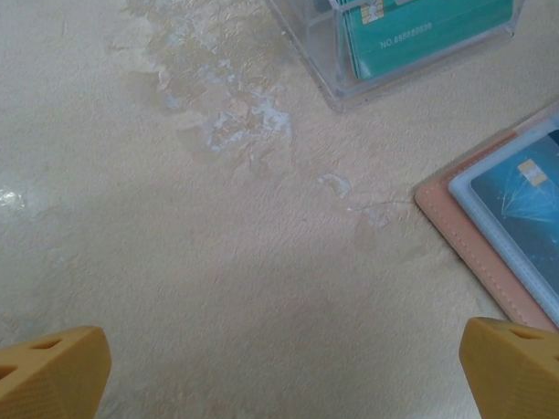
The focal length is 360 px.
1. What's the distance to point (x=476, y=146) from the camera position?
16.7 centimeters
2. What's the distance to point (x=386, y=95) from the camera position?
17.6 centimeters
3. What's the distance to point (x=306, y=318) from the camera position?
14.5 centimeters
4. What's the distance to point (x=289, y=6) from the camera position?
19.4 centimeters
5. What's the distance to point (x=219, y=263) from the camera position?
15.2 centimeters
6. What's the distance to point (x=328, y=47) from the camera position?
18.5 centimeters
